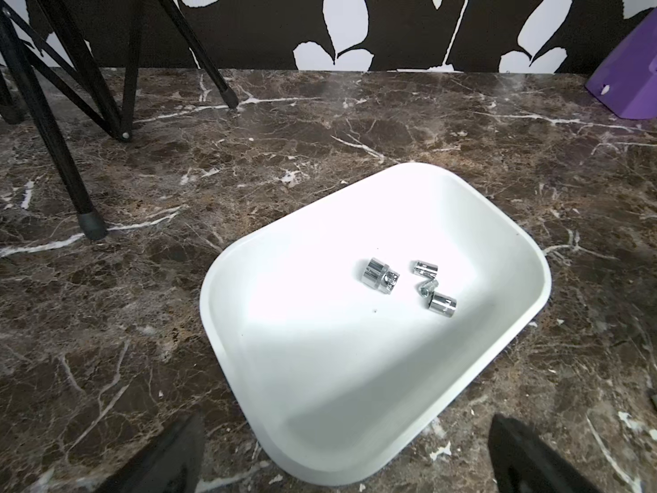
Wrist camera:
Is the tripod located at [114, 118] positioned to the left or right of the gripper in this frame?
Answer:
left
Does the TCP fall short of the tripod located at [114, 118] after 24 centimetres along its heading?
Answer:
yes
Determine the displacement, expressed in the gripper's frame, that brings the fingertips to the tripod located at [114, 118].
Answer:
26.0 centimetres to the left, 6.9 centimetres up and 30.2 centimetres forward
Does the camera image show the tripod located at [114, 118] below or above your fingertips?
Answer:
above
